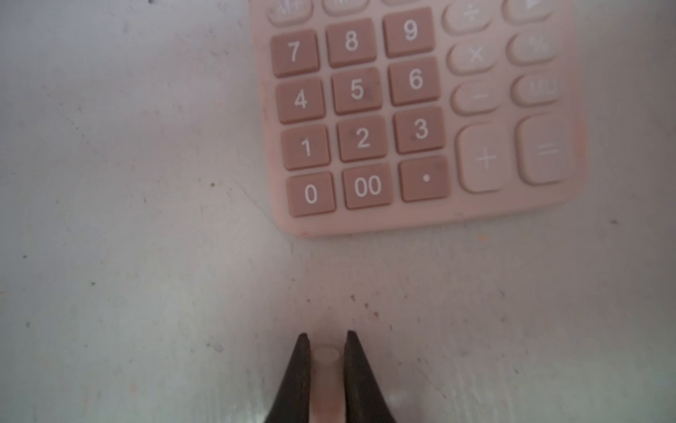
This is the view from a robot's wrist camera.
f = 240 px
### Which one is more distant from the lens: the pale pink calculator located at x=420, y=121 or pixel x=114, y=232?
Pixel x=114, y=232 is deeper.

### Estimate how far the pale pink translucent cap located at x=326, y=377 lies from the pale pink calculator located at x=420, y=121 in the physical scene. (Unit: centimetres)
roughly 10.2 cm

### For the log: distance between pixel x=95, y=292 and pixel x=470, y=191 (centimetres)?
Approximately 16.7 cm.

### I'd like the distance from the camera to pixel x=220, y=225. (Unit: centimetres)
The depth is 10.8 cm.

### If I'm looking through this camera, how far away is pixel x=470, y=191 (centimetres)?
Estimated at 8.7 cm.

